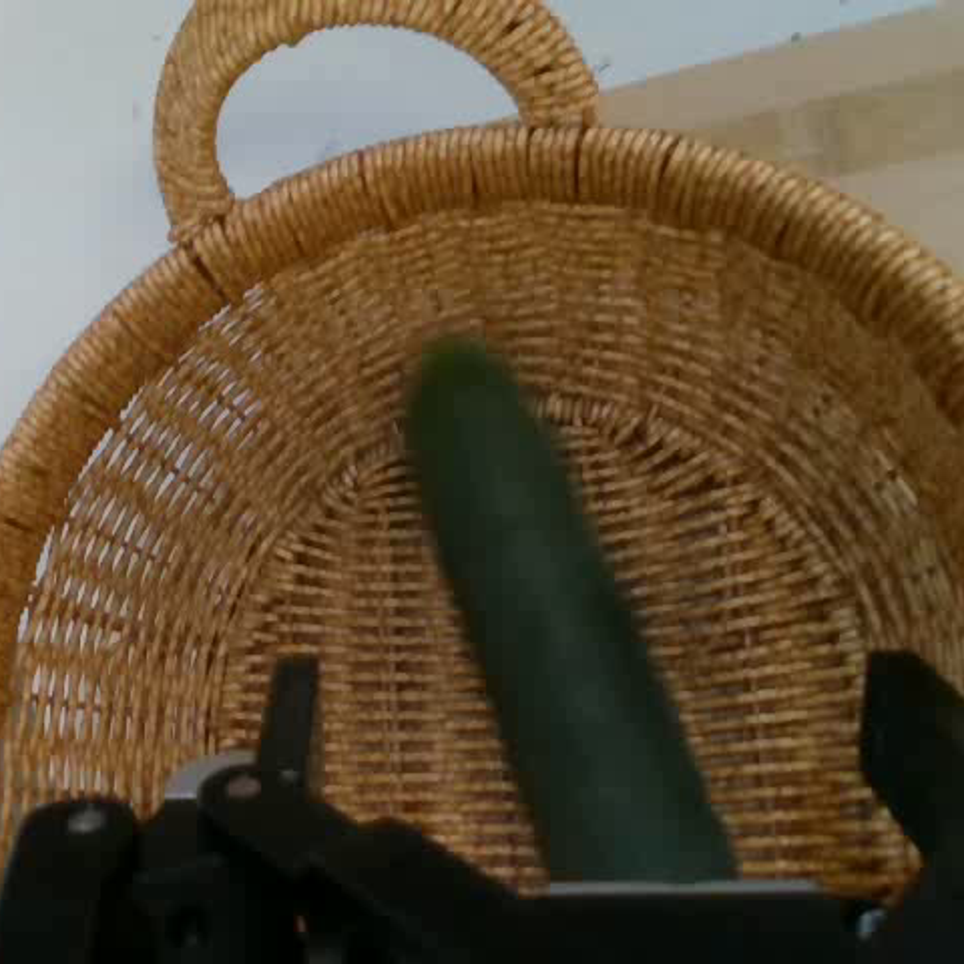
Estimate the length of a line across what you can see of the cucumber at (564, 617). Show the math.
Real size: about 3.7 cm
Opposite edges: (476, 654), (621, 595)
Apparent size = sqrt((621 - 476)^2 + (654 - 595)^2) = 157 px
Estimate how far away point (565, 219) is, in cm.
28.7
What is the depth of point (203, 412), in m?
0.330
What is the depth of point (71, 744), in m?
0.327
